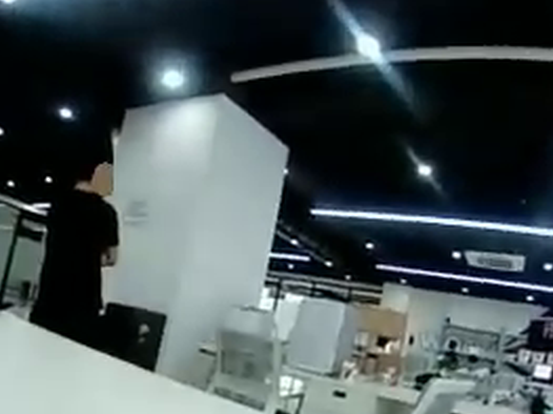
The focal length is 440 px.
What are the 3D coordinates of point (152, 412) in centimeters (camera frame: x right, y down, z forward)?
(-21.2, 37.4, 71.9)

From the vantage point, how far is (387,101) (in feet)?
11.086

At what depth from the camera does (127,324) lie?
8.585 ft

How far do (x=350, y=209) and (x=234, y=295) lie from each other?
2496mm

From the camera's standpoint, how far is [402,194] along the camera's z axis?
473.2cm

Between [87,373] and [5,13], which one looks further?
[5,13]

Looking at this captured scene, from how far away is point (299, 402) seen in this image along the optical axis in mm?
2305

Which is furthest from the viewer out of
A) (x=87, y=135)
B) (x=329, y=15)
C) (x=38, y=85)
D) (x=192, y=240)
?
(x=87, y=135)

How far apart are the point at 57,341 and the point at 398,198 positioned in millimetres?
4190

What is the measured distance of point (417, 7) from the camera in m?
2.366

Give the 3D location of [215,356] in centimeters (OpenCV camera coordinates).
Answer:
(-35.2, 91.1, 258.8)

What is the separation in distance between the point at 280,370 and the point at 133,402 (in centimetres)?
165.8

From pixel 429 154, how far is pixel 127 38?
107.64 inches

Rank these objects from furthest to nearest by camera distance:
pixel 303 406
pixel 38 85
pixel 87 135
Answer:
1. pixel 87 135
2. pixel 38 85
3. pixel 303 406

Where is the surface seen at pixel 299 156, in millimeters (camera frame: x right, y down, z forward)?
(243, -503, 4455)

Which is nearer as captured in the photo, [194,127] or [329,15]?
[329,15]

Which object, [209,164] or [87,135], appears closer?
[209,164]

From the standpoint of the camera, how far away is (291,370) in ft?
7.526

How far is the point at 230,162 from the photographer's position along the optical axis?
10.601ft

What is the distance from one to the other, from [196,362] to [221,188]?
1234mm

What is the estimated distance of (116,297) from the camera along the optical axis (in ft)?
9.812

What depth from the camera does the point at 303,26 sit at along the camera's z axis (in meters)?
2.705

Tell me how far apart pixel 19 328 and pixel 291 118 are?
301.7cm
